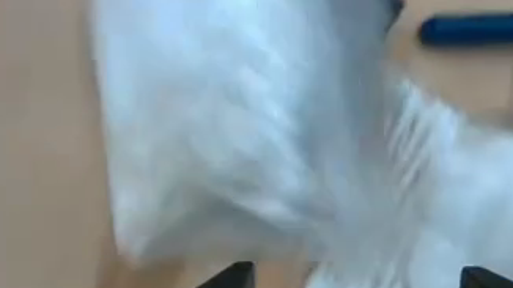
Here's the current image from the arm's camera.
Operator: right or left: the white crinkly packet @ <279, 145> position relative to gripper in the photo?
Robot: left
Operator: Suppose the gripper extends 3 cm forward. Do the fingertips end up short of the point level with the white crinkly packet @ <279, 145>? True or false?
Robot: true
